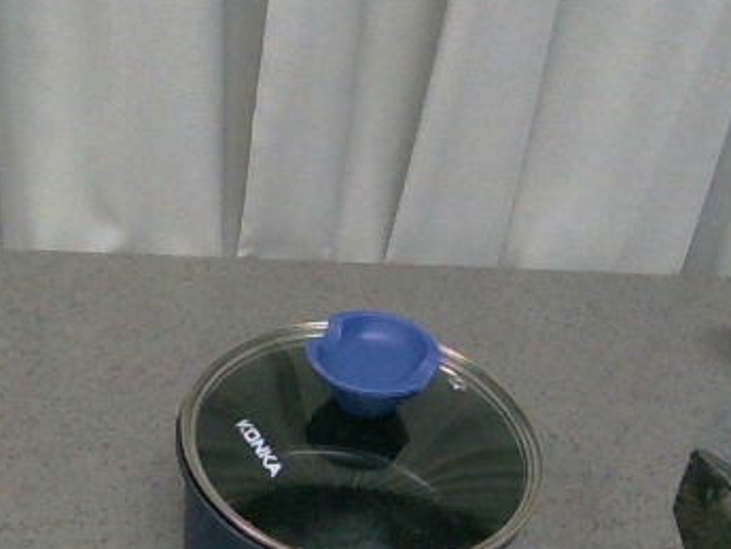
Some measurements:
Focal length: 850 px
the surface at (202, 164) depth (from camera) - 25.5 inches
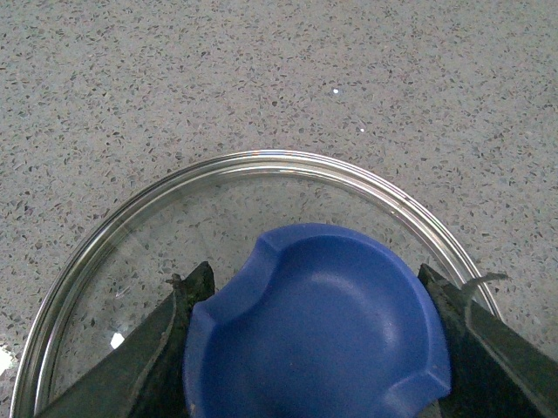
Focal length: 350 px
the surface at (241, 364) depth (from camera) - 3.0 inches
